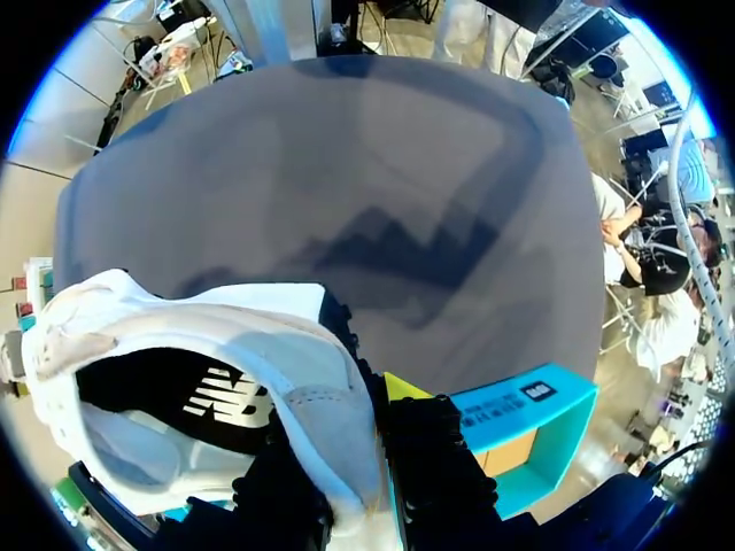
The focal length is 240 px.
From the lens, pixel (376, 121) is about 0.325 m away.
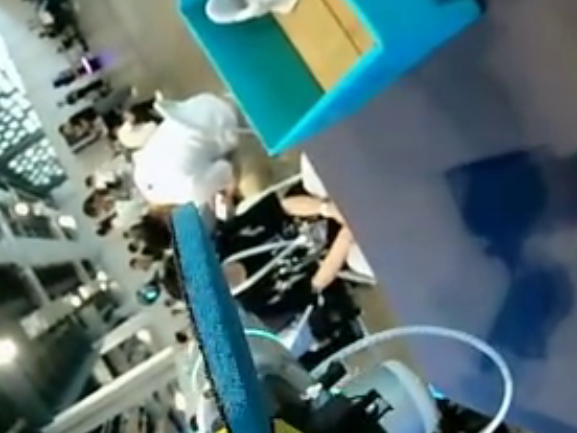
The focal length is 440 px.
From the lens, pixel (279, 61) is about 0.688 m away.
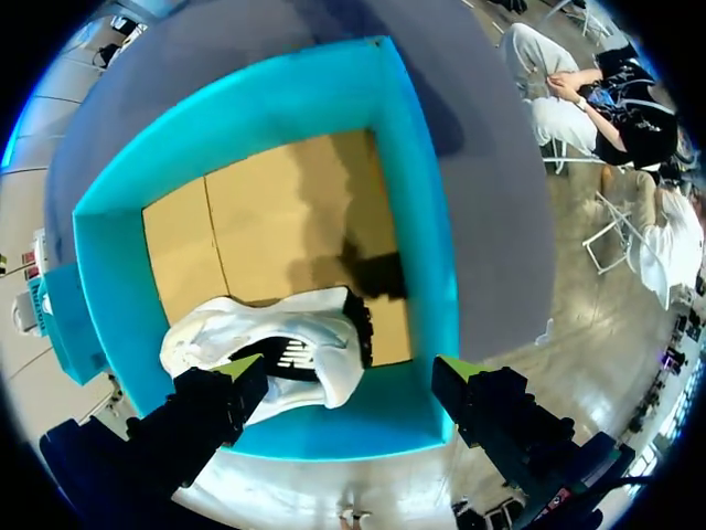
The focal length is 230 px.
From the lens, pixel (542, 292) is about 0.257 m away.
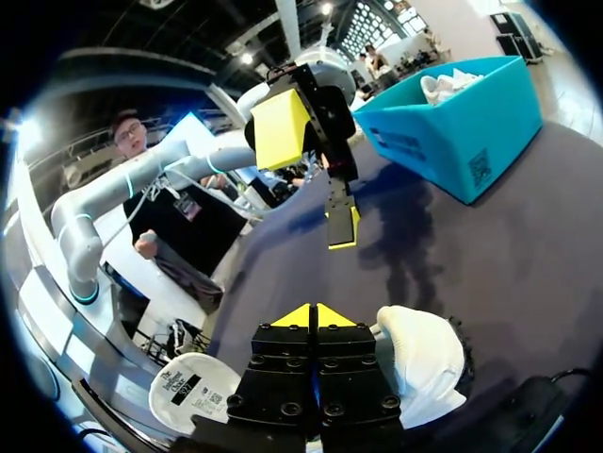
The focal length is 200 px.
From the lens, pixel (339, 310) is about 0.254 m away.
